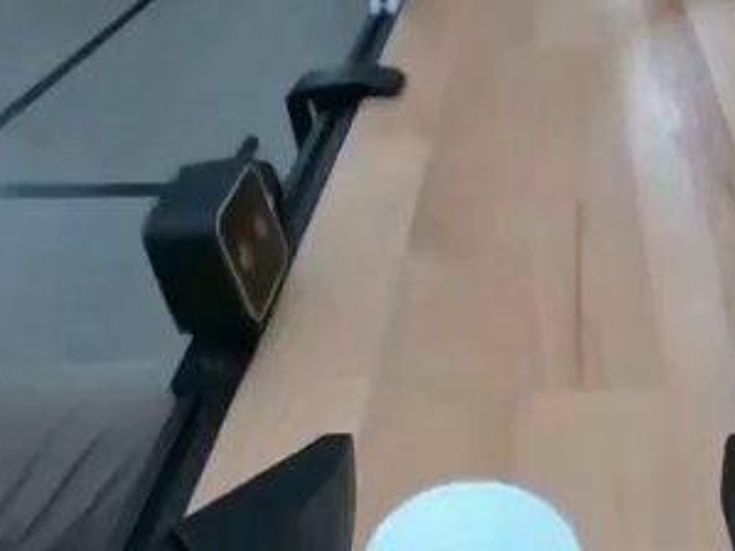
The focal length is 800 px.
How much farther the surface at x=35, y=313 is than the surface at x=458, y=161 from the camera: 1.391 m.
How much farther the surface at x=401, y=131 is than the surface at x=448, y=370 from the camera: 0.143 m.
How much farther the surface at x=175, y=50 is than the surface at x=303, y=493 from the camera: 2.868 m.
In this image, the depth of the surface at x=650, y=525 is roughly 0.202 m.
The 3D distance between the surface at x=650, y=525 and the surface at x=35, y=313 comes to 1.741 m.
